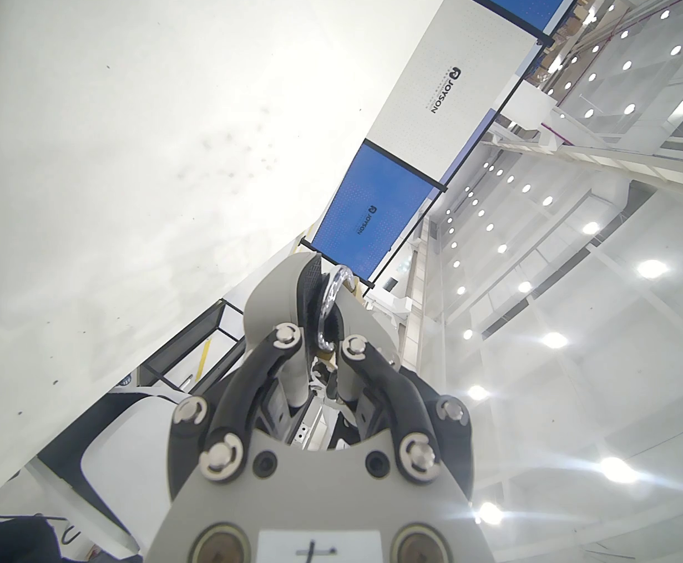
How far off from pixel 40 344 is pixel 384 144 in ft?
10.39

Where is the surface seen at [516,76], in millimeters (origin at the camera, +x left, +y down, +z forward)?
(-1521, -1775, 2226)

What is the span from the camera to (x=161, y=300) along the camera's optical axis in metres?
0.24

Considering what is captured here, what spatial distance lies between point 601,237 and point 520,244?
2.52m

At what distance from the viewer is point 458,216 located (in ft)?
43.26

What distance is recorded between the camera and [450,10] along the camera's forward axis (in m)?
2.12

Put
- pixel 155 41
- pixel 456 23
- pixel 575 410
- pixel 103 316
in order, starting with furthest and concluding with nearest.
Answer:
pixel 575 410 → pixel 456 23 → pixel 103 316 → pixel 155 41

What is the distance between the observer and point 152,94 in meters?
0.11

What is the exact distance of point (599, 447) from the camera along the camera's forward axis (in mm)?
5858

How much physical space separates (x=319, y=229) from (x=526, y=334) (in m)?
8.75

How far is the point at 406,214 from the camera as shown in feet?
10.35

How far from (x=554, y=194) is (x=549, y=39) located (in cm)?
1060.6

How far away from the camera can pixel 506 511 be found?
22.317ft

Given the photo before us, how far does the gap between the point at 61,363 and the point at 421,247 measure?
1300.7 centimetres

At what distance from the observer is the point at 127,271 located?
16.9 cm

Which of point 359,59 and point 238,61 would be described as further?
point 359,59

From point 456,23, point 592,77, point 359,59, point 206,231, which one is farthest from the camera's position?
point 592,77

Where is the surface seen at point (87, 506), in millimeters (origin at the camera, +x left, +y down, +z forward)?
(372, 333, 330)

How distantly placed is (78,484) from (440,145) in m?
3.21

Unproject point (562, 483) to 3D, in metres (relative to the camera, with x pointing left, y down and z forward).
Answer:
(-5.382, 4.891, 6.115)

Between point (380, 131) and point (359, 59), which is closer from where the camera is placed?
point (359, 59)

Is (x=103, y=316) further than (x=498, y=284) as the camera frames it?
No

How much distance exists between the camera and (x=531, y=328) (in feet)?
29.20
